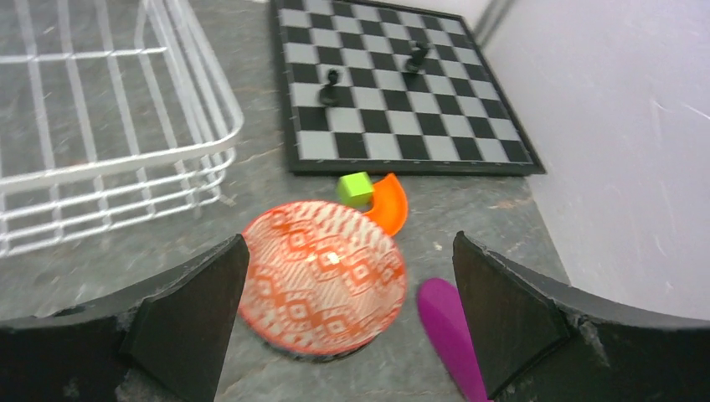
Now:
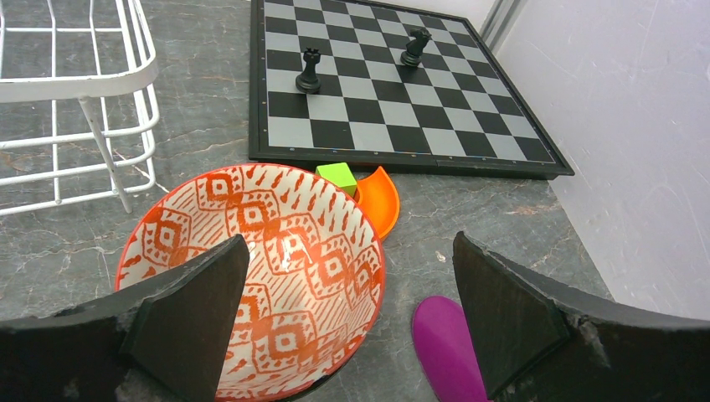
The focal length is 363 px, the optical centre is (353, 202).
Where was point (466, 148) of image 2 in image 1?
[459, 153]
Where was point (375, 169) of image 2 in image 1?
[386, 174]
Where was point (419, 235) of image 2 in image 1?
[421, 229]
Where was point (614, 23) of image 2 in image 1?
[588, 44]
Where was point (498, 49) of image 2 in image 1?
[490, 47]
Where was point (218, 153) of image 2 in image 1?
[258, 163]
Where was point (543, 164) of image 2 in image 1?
[522, 165]
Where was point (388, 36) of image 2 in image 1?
[392, 41]
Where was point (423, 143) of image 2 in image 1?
[424, 150]
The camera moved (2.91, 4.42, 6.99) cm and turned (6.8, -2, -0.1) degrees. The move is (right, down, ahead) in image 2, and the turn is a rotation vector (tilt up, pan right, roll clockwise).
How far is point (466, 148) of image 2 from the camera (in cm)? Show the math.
Same point in image 1: (459, 153)
Lens distortion: small
With the camera's turn undone = (459, 153) rotated by (-6.8, 2, 0.1) degrees = (472, 196)
Shift in y = 196 − 148 = 48 px
Pixels from centre = 196 − 202 = -6 px
Depth = (focal length × move down − pixels from centre × move ahead) / shift = (363 × 4.42 − (-6) × 6.99) / 48 = (1604.46 − (-41.94)) / 48 = 1646.4 / 48 = 34.3 cm
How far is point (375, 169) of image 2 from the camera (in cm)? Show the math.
Same point in image 1: (386, 174)
Lens distortion: small
With the camera's turn undone = (386, 174) rotated by (-6.8, 2, 0.1) degrees = (399, 217)
Shift in y = 217 − 169 = 48 px
Pixels from centre = 217 − 202 = 15 px
Depth = (focal length × move down − pixels from centre × move ahead) / shift = (363 × 4.42 − 15 × 6.99) / 48 = (1604.46 − 104.85) / 48 = 1499.61 / 48 = 31.2 cm
